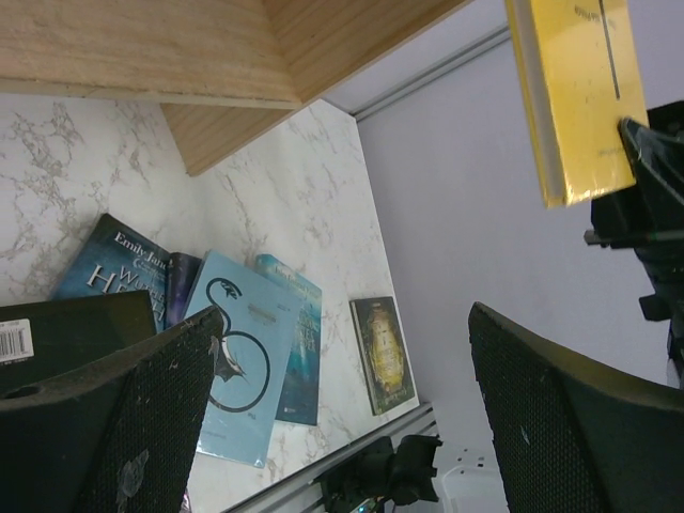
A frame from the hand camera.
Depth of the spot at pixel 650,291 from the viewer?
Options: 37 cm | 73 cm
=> 73 cm
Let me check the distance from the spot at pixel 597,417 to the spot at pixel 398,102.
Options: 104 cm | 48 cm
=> 104 cm
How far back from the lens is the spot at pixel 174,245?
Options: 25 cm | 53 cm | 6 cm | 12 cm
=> 53 cm
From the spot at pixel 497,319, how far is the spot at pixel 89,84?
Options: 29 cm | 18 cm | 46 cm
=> 29 cm
